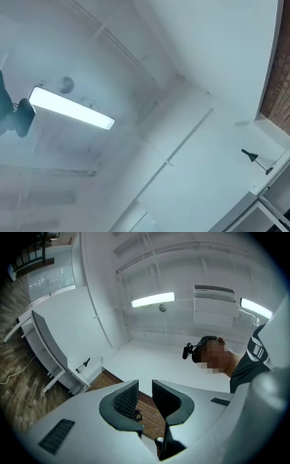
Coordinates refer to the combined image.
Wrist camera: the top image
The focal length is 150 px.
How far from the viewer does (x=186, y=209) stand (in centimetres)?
184.9

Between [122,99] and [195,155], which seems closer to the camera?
[195,155]

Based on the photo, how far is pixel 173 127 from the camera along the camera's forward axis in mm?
2445

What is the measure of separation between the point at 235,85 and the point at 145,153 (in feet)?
5.814

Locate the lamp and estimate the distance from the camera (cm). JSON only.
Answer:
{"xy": [254, 158], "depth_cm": 146.8}

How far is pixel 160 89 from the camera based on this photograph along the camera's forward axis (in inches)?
108.83

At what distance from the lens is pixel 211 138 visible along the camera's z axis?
6.794ft

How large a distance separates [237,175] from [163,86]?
193.8 centimetres

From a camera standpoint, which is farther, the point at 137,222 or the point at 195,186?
the point at 137,222

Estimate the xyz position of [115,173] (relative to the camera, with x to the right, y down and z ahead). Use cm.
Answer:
(-60.2, 107.9, 277.2)

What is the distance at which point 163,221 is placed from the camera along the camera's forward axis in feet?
6.465

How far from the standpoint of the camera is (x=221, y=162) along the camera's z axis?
1.852 m

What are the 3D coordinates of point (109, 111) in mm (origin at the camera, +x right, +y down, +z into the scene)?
(-573, -89, 2474)

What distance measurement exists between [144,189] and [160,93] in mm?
1770

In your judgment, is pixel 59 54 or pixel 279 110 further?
pixel 59 54

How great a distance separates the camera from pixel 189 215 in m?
1.789

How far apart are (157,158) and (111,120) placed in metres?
0.961

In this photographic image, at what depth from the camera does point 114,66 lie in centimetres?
209.4
